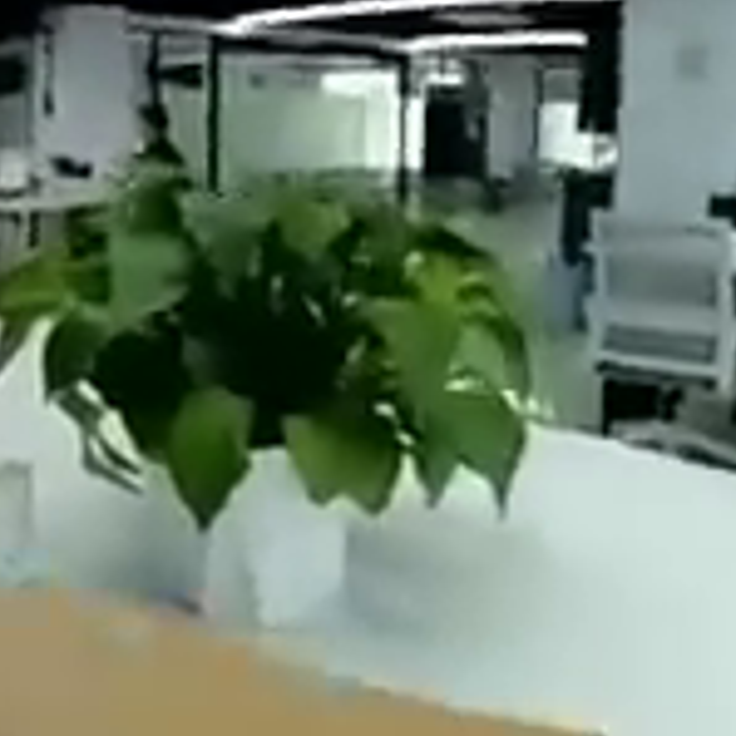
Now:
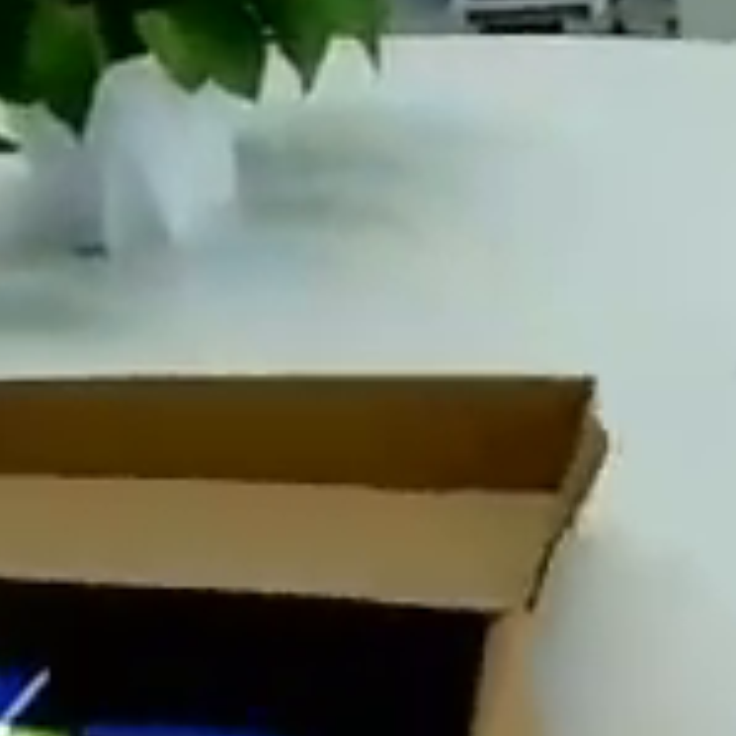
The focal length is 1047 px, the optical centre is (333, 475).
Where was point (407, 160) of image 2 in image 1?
[509, 585]
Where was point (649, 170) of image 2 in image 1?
[732, 656]
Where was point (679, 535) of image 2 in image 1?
out of view
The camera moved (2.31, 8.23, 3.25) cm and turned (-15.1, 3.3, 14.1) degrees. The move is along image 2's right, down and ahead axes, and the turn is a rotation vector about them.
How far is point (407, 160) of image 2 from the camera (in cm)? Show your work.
Same point in image 1: (509, 585)
Lens distortion: too large to triangulate
Depth by eye ≈ 73.2 cm
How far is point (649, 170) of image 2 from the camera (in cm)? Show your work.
Same point in image 1: (732, 656)
Lens distortion: too large to triangulate
Depth by eye ≈ 64.3 cm
